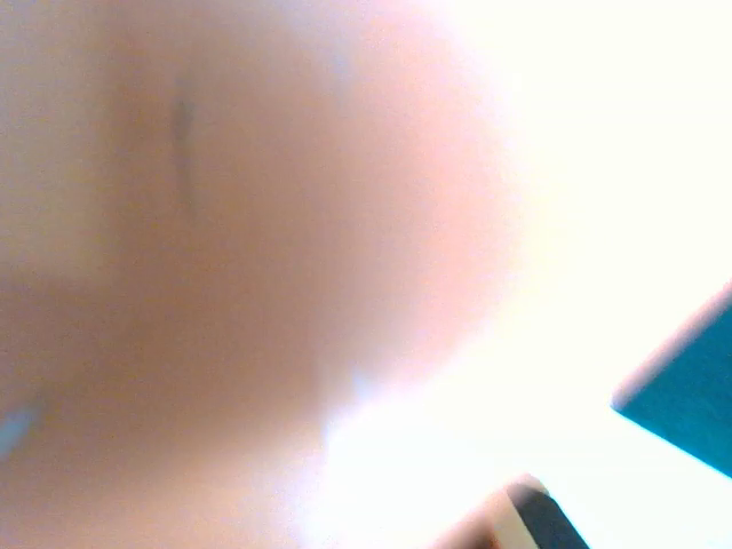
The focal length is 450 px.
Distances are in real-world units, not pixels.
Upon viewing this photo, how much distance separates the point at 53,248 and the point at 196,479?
5.0 centimetres

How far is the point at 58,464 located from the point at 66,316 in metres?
0.025

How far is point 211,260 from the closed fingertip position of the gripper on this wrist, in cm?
4.8

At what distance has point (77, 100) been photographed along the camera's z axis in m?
0.078

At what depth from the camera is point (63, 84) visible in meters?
0.077

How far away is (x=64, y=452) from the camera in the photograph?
7.6cm

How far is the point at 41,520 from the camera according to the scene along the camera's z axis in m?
0.074

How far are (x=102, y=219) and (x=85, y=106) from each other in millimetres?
20

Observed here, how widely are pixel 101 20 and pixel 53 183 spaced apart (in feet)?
0.103

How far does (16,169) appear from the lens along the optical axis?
0.242 ft

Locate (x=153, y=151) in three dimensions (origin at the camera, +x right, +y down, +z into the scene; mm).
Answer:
(-39, -23, 84)

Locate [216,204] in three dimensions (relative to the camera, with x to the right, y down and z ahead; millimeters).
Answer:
(-29, -13, 89)

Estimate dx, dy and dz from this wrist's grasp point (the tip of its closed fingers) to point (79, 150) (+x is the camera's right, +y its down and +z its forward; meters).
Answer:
(-0.051, -0.056, -0.016)

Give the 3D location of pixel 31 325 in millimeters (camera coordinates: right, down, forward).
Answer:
(-55, 9, 74)

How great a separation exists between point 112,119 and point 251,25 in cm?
3.5

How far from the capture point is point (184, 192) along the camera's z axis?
0.086m

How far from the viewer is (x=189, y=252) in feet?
0.283

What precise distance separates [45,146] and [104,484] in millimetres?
60

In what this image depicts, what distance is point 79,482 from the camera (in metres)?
0.076

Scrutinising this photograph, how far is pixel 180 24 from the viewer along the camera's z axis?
0.286ft
